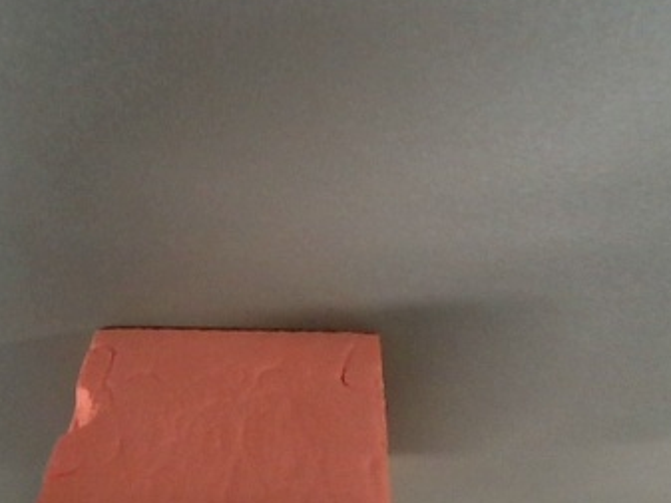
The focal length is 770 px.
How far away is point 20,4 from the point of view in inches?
4.89

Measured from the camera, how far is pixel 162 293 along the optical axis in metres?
0.157

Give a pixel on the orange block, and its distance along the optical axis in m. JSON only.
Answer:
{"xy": [214, 480], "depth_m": 0.129}

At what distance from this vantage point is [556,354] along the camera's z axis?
0.544 ft

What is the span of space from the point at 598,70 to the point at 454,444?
92mm

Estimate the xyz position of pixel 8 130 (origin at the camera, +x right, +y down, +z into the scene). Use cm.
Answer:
(-6.0, -2.2, 13.7)

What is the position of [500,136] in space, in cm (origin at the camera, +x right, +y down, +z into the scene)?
(2.9, -2.0, 13.8)

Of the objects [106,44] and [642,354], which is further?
[642,354]

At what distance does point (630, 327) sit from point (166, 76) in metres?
0.104

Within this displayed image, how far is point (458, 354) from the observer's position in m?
0.166

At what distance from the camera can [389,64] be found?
0.428 ft

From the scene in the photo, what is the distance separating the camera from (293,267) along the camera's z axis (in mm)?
153

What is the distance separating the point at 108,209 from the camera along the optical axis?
0.146m

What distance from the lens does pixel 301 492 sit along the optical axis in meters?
0.127

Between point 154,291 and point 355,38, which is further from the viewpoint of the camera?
point 154,291

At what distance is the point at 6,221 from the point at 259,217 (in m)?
0.050

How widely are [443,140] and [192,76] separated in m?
0.045
